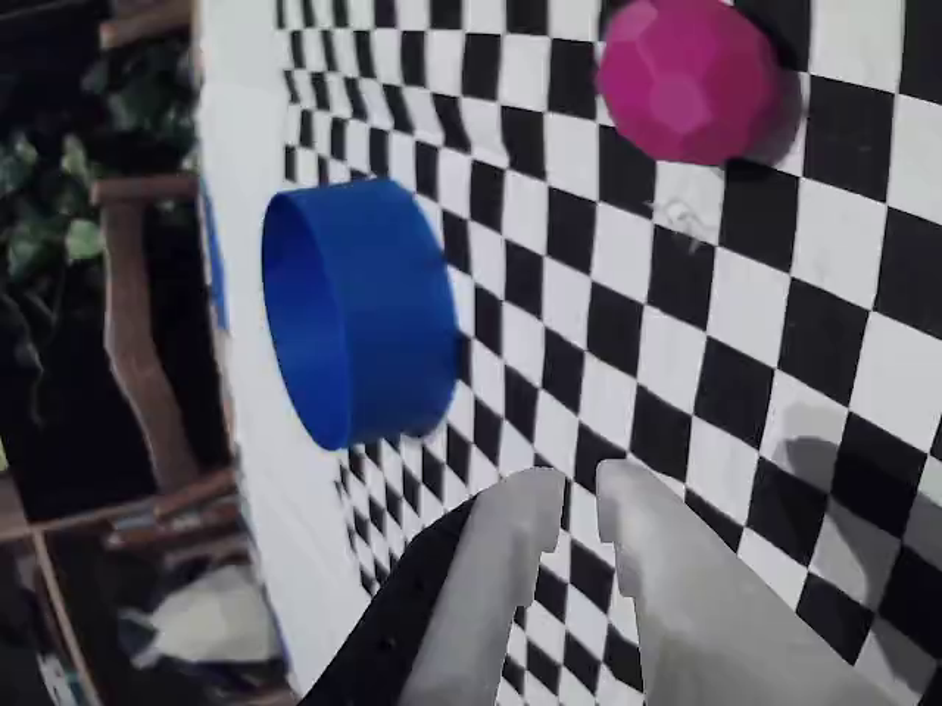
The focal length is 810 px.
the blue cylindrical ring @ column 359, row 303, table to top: 3.8 centimeters
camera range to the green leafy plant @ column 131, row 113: 87.0 centimeters
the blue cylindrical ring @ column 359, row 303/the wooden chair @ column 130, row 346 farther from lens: the wooden chair
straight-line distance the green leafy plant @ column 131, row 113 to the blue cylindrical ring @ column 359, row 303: 81.7 centimeters
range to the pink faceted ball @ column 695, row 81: 12.3 centimeters
